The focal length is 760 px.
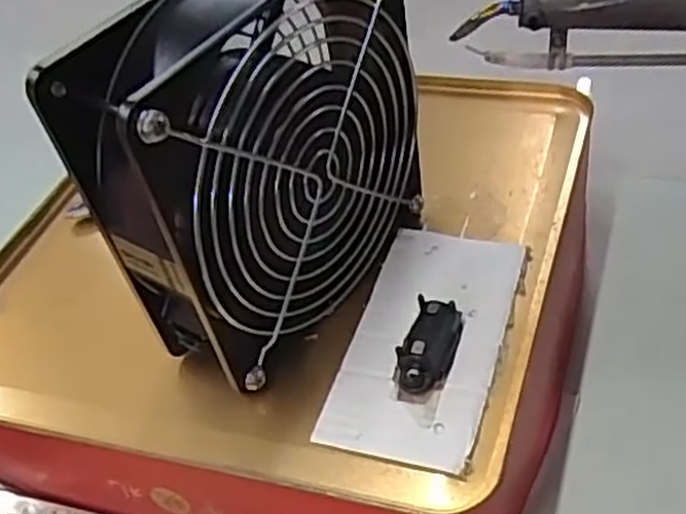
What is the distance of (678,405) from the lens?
305 mm

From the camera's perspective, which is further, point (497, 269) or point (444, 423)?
point (497, 269)

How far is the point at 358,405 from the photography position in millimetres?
264

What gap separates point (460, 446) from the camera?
242mm

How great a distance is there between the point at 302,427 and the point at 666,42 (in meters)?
0.182

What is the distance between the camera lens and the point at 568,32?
0.264m

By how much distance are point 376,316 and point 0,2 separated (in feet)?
1.920

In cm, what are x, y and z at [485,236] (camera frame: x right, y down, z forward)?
(6.1, -0.8, 31.7)

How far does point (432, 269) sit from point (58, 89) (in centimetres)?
14.9

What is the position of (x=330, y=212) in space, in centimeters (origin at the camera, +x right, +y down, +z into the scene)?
(-0.3, -1.5, 27.4)

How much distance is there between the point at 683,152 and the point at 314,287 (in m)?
0.248

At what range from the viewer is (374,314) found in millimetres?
293

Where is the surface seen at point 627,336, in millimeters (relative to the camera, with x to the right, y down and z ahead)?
(134, 37, 342)

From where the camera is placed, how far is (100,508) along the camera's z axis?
299 millimetres

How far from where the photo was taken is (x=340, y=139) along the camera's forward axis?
265mm

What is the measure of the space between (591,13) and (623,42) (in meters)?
0.018

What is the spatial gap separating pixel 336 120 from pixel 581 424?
0.159m

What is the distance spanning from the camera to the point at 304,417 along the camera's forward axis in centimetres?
26.6

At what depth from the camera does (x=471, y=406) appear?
0.832 ft
